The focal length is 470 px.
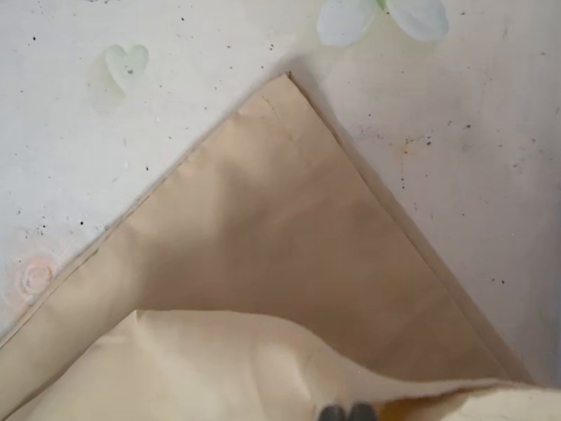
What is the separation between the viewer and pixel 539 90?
0.27m

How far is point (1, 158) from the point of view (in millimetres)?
380

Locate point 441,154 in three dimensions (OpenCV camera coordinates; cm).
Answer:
(10.5, -3.4, 29.2)

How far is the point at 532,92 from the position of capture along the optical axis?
10.79 inches

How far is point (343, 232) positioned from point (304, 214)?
0.093 feet

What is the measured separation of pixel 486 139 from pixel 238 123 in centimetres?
16.5

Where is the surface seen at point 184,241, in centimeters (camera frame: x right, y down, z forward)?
(-6.3, 1.9, 34.1)

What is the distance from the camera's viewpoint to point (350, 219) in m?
0.31

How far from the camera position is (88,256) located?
14.19 inches

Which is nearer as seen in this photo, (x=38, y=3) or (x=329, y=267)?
(x=329, y=267)

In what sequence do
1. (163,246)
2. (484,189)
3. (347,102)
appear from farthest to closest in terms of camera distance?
1. (163,246)
2. (347,102)
3. (484,189)

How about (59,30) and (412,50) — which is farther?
(59,30)

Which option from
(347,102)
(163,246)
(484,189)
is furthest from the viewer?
(163,246)

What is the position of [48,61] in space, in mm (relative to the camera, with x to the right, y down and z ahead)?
(-168, -105, 369)

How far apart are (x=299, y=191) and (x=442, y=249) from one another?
3.92 inches

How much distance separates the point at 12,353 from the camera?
36.5cm

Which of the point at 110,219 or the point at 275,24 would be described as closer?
the point at 275,24

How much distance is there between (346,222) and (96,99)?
0.657 ft

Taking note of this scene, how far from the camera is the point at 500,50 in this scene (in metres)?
0.28

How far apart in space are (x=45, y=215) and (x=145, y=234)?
79mm

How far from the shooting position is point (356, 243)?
1.013ft

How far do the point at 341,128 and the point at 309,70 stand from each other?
44mm

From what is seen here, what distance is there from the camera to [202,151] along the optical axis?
13.22 inches
